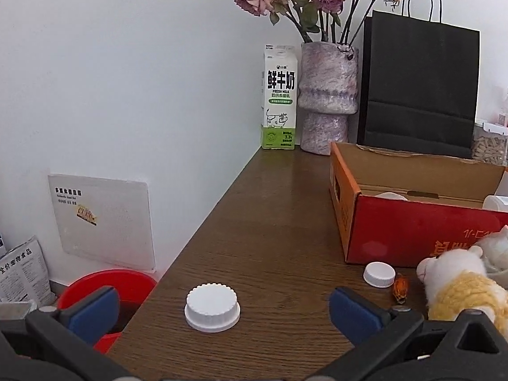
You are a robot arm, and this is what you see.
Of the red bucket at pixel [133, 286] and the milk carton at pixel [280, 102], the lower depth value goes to the milk carton.
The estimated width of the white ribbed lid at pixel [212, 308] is 4 cm.
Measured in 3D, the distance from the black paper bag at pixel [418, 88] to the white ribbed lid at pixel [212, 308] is 62 cm.
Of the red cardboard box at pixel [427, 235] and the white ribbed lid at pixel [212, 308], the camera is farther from the red cardboard box.
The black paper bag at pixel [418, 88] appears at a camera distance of 57 cm.
